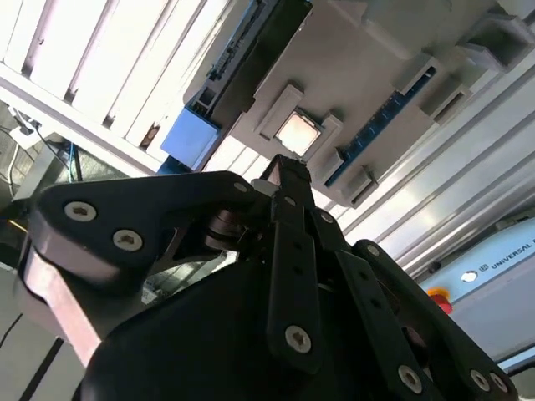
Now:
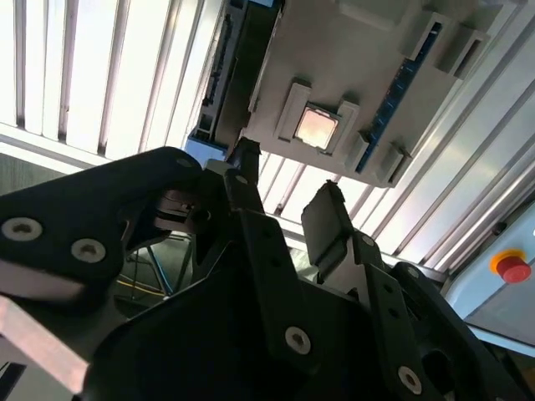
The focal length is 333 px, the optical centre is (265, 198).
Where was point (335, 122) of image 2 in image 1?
[318, 133]
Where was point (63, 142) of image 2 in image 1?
[27, 77]
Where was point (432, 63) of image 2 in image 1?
[418, 102]
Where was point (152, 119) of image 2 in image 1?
[134, 80]
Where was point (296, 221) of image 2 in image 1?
hidden
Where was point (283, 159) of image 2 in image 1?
[258, 155]
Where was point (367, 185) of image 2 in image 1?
[330, 201]
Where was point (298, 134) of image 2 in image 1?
[278, 135]
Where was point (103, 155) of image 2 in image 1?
[70, 103]
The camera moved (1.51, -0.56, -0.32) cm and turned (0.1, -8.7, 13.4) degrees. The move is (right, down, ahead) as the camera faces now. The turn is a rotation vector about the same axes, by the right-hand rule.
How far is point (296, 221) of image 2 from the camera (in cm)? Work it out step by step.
In image 1: hidden, so can't triangulate
Estimated depth ≈ 38.7 cm
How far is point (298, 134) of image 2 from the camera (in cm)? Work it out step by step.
In image 1: (278, 135)
Lens distortion: small
Without the rotation = (278, 135) rotated by (-0.1, 8.7, -13.4) degrees = (314, 127)
Shift in x = 314 − 298 = 16 px
Pixels from centre = 314 − 265 = 49 px
Depth = (focal length × move right − pixels from centre × move ahead) ÷ shift = (333 × 1.51 − 49 × (-0.32)) ÷ 16 = (502.83 − (-15.68)) ÷ 16 = 518.51 ÷ 16 = 32.4 cm
